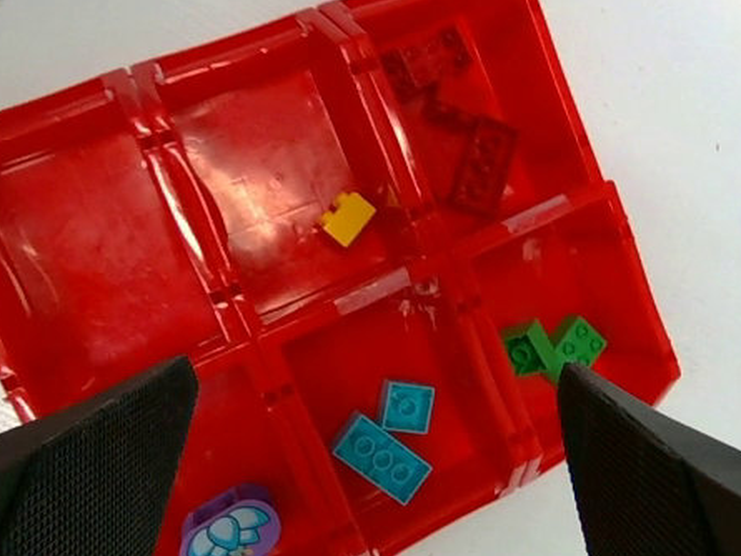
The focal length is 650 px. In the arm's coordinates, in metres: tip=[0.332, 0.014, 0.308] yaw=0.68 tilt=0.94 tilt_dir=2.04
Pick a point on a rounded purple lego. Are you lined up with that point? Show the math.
Rounded purple lego: pixel (228, 535)
Spot straight below the gripper: (286, 333)
Offset right in the picture: about -0.029 m
Offset up in the picture: about -0.125 m
Picture right, in the arm's axes = (cos(yaw), sin(yaw)) = (cos(0.68), sin(0.68)) = (0.778, 0.629)
Picture up, in the arm's axes = (-sin(yaw), cos(yaw)) = (-0.629, 0.778)
Move = offset right * picture right + offset up * picture up = -0.029 * (0.778, 0.629) + (-0.125) * (-0.629, 0.778) = (0.056, -0.115) m
Target = tip + move = (0.332, 0.014) + (0.056, -0.115) = (0.388, -0.101) m
Length of the move = sqrt(0.056^2 + (-0.115)^2) = 0.128 m
Lined up (within 0.02 m)? 0.128 >= 0.02, so no
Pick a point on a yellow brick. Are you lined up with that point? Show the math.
Yellow brick: pixel (352, 212)
Spot straight below the gripper: (286, 333)
Offset right in the picture: about 0.045 m
Offset up in the picture: about 0.074 m
Picture right, in the arm's axes = (cos(yaw), sin(yaw)) = (cos(0.68), sin(0.68)) = (0.778, 0.629)
Picture up, in the arm's axes = (-sin(yaw), cos(yaw)) = (-0.629, 0.778)
Move = offset right * picture right + offset up * picture up = 0.045 * (0.778, 0.629) + 0.074 * (-0.629, 0.778) = (-0.012, 0.086) m
Target = tip + move = (0.332, 0.014) + (-0.012, 0.086) = (0.320, 0.100) m
Length of the move = sqrt((-0.012)^2 + 0.086^2) = 0.087 m
Lined up (within 0.02 m)? 0.087 >= 0.02, so no
